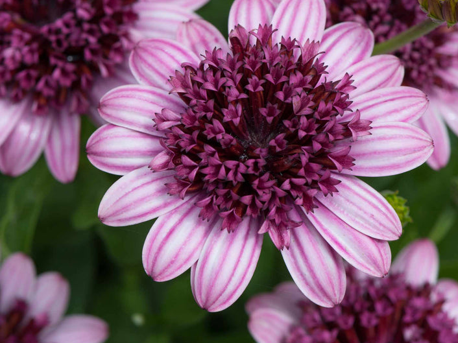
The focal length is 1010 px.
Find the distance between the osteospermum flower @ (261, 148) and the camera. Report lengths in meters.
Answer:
0.163 meters.
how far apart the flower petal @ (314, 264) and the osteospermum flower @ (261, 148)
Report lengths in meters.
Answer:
0.021 meters.
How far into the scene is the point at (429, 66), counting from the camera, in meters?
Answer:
0.196 meters.
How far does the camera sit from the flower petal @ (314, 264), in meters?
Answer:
0.158 meters.
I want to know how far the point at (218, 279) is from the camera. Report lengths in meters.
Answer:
0.154 meters.
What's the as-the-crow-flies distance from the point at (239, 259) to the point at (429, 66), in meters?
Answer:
0.062 meters.
